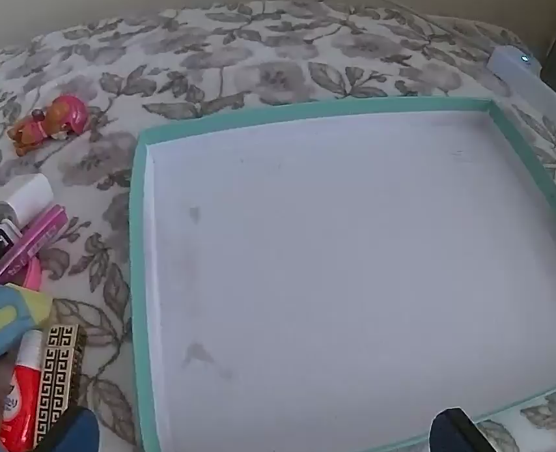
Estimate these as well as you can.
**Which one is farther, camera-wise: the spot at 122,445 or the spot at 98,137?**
the spot at 98,137

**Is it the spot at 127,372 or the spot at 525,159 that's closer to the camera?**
the spot at 127,372

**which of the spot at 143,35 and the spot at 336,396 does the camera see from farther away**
the spot at 143,35

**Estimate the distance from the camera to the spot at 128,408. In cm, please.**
19.1 cm

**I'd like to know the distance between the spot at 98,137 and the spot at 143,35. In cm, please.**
19.6 cm

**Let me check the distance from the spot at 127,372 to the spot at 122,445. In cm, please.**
4.2 cm

